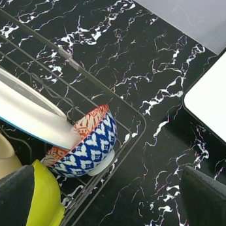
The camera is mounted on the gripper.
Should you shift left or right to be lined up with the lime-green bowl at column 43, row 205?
left
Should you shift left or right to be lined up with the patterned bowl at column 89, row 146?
left
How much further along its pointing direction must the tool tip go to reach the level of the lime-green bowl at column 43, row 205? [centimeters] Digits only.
3.5
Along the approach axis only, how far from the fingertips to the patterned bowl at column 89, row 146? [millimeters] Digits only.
100
